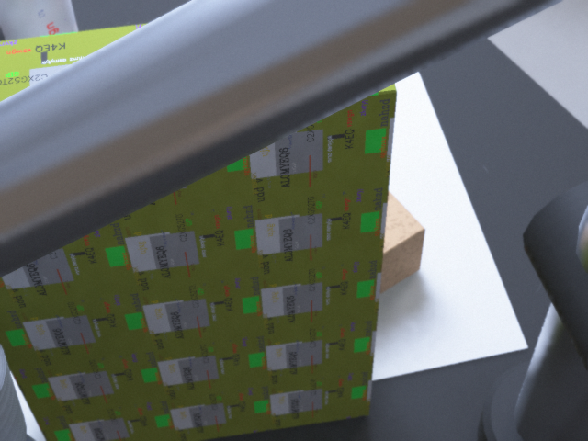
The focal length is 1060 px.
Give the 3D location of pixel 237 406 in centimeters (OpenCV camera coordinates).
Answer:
(-3.2, 10.7, 60.9)

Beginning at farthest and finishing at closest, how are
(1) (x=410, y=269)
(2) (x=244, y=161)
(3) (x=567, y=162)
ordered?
(3) (x=567, y=162) → (1) (x=410, y=269) → (2) (x=244, y=161)

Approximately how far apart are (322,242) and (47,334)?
0.470ft

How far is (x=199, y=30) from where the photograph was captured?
29.3 cm

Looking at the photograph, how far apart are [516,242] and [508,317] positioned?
0.061m

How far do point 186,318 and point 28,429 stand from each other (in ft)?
0.600

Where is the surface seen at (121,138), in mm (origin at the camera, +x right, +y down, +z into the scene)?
(-48, -23, 297)

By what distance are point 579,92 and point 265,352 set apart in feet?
4.244

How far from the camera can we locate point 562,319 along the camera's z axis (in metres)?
0.479

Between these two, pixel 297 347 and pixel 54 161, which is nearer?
pixel 54 161

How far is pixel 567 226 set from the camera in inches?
18.49

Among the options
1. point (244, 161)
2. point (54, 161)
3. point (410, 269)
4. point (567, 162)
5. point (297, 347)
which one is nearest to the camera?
point (54, 161)

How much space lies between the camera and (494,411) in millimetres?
609

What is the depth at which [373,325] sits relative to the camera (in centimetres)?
55.6

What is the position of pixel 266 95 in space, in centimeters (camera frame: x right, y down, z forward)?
(-0.7, -3.4, 29.1)

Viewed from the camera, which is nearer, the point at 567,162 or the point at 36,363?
the point at 36,363

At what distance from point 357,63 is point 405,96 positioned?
51.4 cm

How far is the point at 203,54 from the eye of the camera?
29.1cm

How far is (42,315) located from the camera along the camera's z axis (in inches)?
19.68

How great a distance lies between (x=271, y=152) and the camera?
428 millimetres

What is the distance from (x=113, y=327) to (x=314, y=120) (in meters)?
0.246

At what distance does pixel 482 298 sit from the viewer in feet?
2.273

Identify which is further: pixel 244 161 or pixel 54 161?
pixel 244 161
